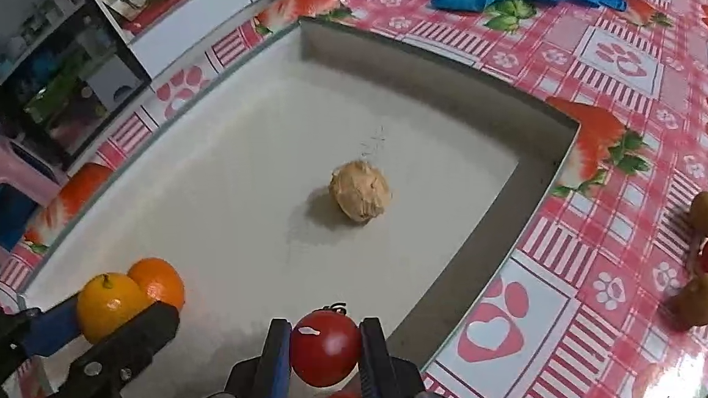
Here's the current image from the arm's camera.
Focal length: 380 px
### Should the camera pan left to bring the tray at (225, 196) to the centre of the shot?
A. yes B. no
A

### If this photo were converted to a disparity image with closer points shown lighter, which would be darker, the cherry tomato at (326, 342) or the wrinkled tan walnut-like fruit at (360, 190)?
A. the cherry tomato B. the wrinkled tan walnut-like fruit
B

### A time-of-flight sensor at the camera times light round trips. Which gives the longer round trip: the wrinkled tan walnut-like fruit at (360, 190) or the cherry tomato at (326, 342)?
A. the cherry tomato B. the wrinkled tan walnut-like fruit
B

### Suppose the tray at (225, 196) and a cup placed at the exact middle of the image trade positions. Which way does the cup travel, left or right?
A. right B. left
B

